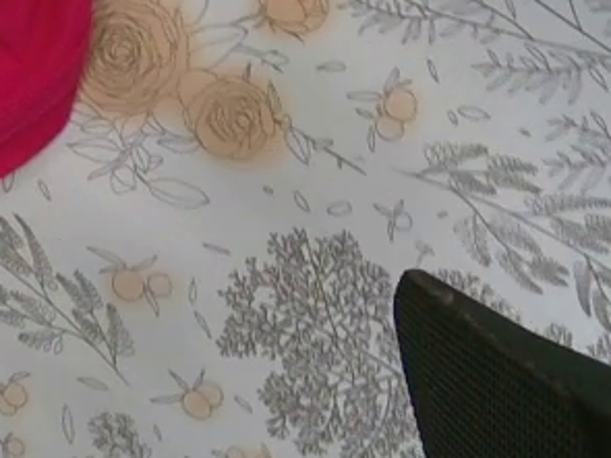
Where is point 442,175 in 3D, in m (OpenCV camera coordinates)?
(0.042, -0.017, 0.264)

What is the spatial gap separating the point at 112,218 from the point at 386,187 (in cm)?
9.0

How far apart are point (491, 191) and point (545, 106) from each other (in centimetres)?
3.0

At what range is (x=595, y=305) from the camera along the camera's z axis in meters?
0.27

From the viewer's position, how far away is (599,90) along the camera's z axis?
25.8 centimetres

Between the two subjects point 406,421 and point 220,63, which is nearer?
point 220,63

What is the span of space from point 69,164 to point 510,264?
14.5 cm

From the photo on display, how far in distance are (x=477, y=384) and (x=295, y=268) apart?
0.16 metres

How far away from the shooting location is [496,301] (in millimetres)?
272

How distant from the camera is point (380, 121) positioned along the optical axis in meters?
0.26

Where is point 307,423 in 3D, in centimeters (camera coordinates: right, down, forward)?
(0.0, 6.5, 28.2)

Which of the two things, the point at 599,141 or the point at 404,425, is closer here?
the point at 599,141

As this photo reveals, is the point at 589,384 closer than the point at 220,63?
Yes

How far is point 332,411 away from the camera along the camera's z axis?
0.28 m

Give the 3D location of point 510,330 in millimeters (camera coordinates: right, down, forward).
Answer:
(27, 14, 118)

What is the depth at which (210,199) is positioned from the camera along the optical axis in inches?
10.47

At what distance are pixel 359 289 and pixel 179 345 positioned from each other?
0.06 m

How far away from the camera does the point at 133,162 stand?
264mm

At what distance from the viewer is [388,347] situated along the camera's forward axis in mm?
276

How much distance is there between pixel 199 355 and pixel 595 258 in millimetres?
129

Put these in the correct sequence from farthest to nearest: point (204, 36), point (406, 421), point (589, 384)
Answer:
point (406, 421) > point (204, 36) > point (589, 384)

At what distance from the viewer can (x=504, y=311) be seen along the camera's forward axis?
273mm

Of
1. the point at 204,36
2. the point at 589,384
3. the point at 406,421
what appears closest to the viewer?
the point at 589,384
